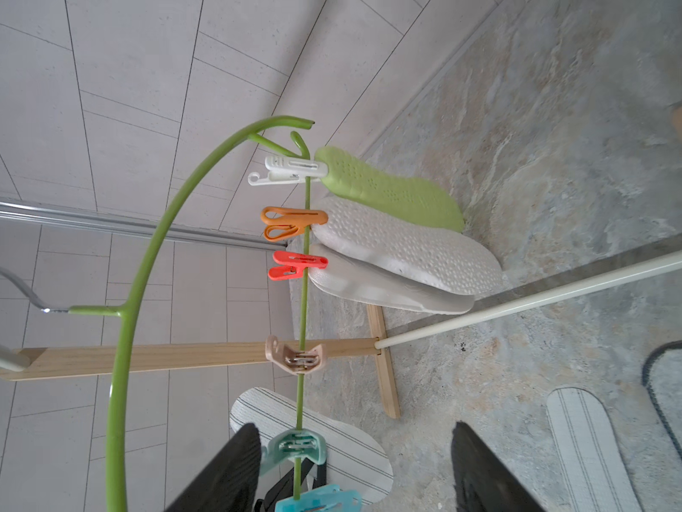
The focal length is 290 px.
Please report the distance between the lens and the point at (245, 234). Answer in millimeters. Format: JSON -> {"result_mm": 884}
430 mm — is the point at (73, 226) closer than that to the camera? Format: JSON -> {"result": false}
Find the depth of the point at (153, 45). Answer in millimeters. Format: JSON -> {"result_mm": 407}
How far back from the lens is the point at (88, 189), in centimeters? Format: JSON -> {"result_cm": 63.5}
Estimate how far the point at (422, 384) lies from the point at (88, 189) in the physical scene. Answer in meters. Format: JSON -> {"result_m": 0.763}
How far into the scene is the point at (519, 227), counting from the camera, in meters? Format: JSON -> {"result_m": 0.344}
